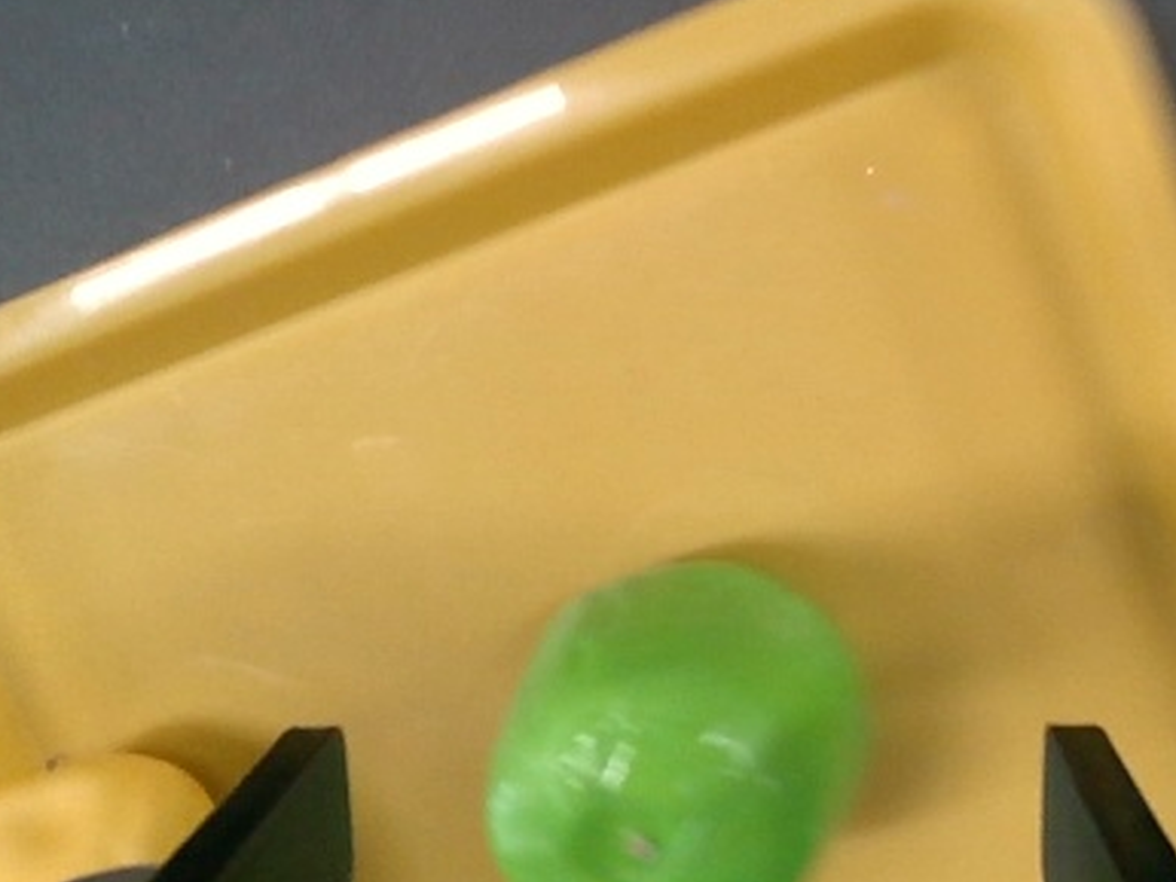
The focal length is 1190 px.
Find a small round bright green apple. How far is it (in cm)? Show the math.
Position in the image: (676, 761)
Endpoints: (520, 685), (829, 840)
Size in pixels = sqrt((829 - 520)^2 + (840 - 685)^2) = 346 px
Physical size ≈ 6.7 cm
Depth = focal length * physical size / size in pixels = 1190 * 6.7 / 346 = 23.0 cm
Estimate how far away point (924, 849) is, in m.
0.283
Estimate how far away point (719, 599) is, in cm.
24.8
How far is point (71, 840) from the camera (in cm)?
26.6
